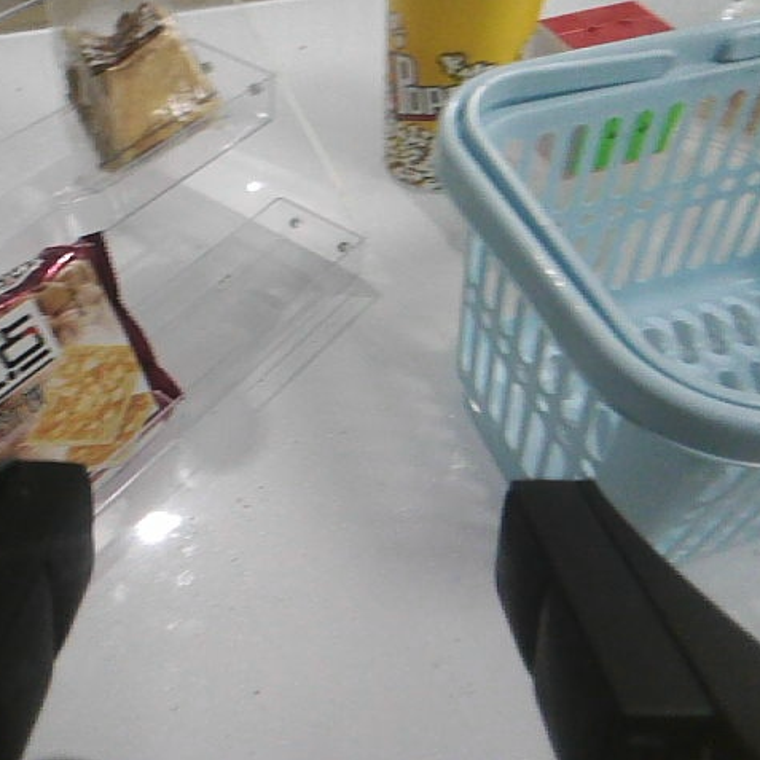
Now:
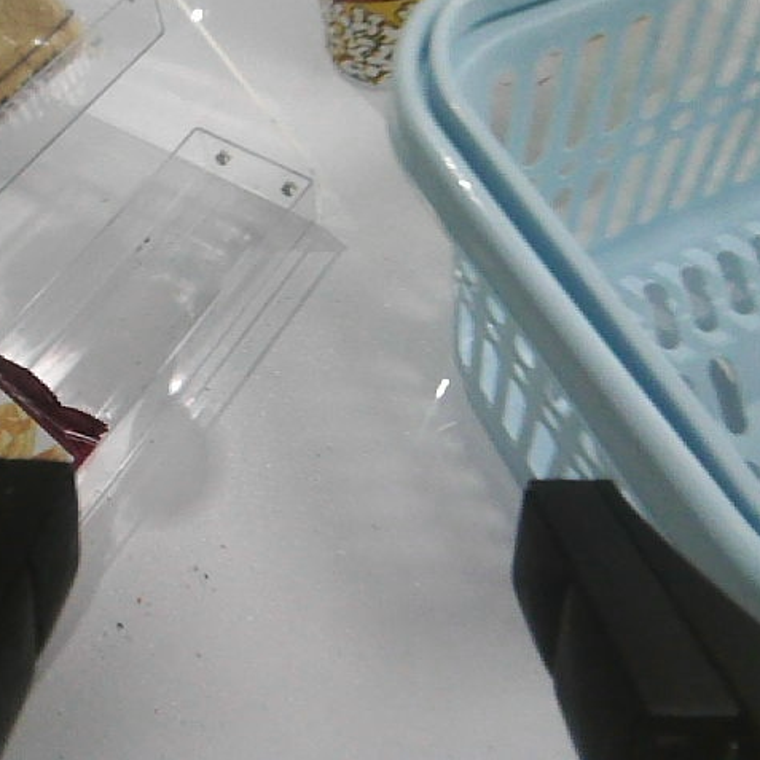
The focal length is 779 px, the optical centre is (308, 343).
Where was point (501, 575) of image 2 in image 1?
[477, 532]
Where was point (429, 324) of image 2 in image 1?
[439, 354]
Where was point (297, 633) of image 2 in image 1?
[313, 554]
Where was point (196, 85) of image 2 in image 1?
[277, 177]
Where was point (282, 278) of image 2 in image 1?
[328, 311]
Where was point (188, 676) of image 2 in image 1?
[225, 574]
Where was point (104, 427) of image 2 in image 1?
[181, 395]
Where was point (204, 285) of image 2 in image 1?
[267, 311]
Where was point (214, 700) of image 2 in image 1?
[243, 593]
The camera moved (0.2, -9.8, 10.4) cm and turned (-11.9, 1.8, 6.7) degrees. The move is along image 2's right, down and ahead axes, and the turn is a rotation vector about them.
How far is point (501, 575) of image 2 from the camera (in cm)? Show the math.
Same point in image 1: (477, 532)
Lens distortion: small
Corrected for the turn = (477, 532) rotated by (11.9, -1.8, -6.7) degrees = (458, 348)
Disparity in y = 348 - 575 = -227 px
Pixels from centre = 348 - 343 = 5 px
Depth = (focal length * move down - pixels from centre * move ahead) / disparity = (779 * (-9.8) - 5 * 10.4) / (-227) = (-7634.2 - 52) / (-227) = -7686.2 / (-227) = 33.9 cm
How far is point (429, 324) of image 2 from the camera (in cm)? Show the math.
Same point in image 1: (439, 354)
Lens distortion: small
Corrected for the turn = (439, 354) rotated by (11.9, -1.8, -6.7) degrees = (407, 177)
Disparity in y = 177 - 324 = -147 px
Pixels from centre = 177 - 343 = -166 px
Depth = (focal length * move down - pixels from centre * move ahead) / disparity = (779 * (-9.8) - (-166) * 10.4) / (-147) = (-7634.2 - (-1726.4)) / (-147) = -5907.8 / (-147) = 40.2 cm
